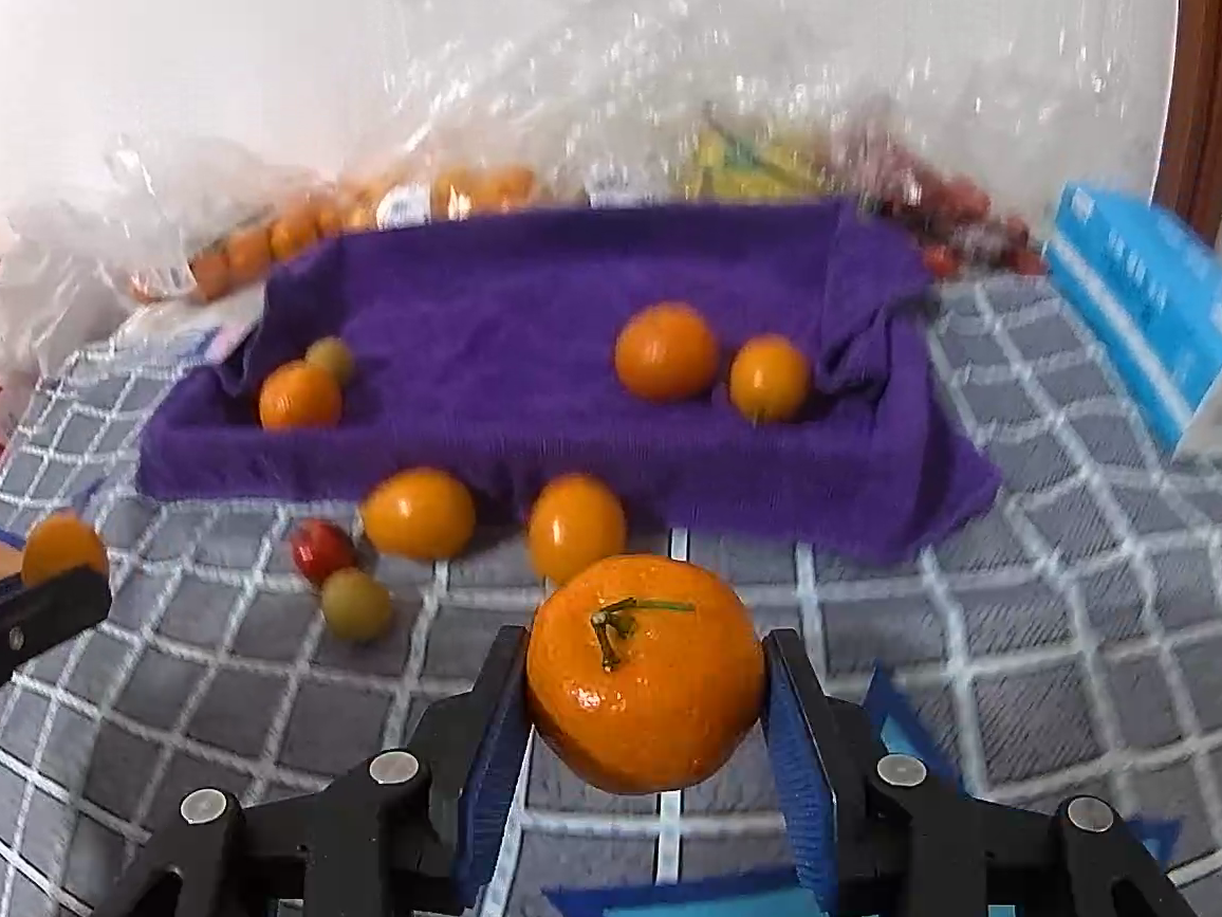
(1) i want the blue tissue pack seen at 1176,332 where the stemmed mandarin seen at 644,676 is. how far left/right, up/down and forward/back in camera terms?
Solution: Left 23.0 cm / down 9.4 cm / back 11.4 cm
(2) Would the robot find the stemmed mandarin narrow enough for its fingers, which open to 7.9 cm? Answer yes or no.
Solution: Yes
